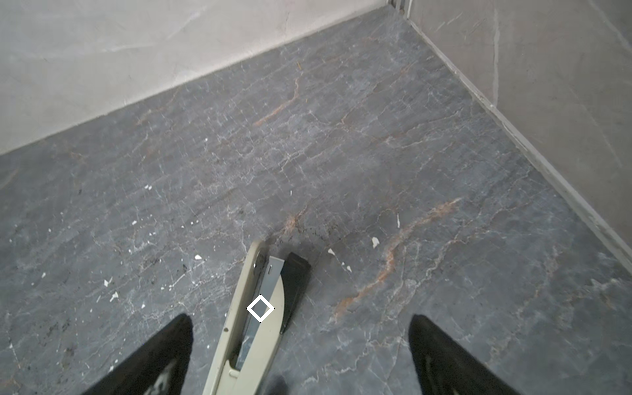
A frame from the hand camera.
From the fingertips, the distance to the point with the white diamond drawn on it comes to 12.3 cm.
